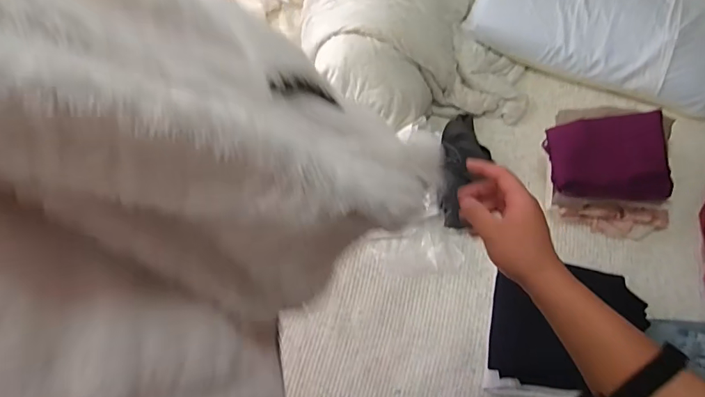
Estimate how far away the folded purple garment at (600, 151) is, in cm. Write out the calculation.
Endpoints: (543, 148), (667, 148)
Real size: about 26.2 cm
Apparent size = 667 - 543 = 124 px
Focal length: about 460 px
Distance from the camera = focal length * real size / apparent size = 460 * 26.2 / 124 = 97.2 cm
